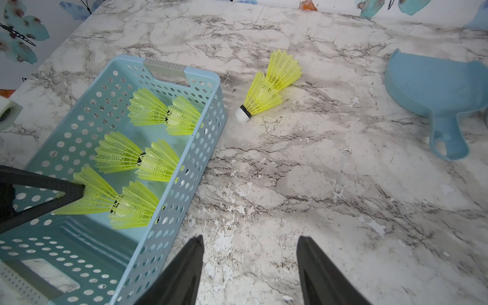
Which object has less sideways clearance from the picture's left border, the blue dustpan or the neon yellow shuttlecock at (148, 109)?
the neon yellow shuttlecock
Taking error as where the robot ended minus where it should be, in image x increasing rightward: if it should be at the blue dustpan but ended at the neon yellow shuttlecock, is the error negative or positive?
negative
